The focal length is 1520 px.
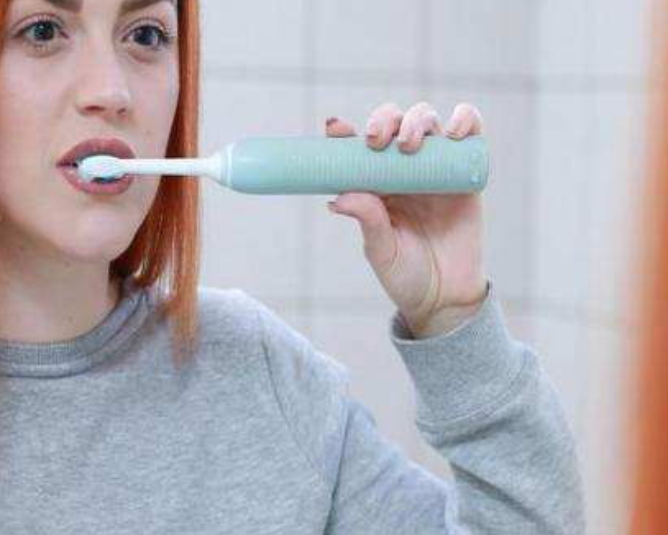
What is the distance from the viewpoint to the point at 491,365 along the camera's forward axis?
2.41 ft

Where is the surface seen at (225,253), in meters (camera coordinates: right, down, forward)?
(-0.05, -0.01, 0.69)

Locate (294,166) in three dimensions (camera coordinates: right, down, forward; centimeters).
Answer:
(-2, -5, 69)

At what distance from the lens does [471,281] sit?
74 cm

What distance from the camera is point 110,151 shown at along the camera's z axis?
26.1 inches

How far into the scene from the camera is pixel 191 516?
2.28ft

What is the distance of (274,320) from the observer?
707mm

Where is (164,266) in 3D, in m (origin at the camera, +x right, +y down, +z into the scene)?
(-0.08, 0.00, 0.69)

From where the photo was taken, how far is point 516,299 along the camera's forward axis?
0.75 meters

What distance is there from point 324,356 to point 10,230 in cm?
16

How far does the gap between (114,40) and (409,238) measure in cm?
17

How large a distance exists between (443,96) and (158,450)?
0.70ft

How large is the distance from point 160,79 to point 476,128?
0.16 metres

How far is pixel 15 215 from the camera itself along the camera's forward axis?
66 cm

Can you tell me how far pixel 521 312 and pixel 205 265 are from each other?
0.53 feet

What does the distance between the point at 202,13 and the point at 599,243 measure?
24 cm

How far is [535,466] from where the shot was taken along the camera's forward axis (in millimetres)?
750

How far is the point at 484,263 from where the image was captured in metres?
0.74
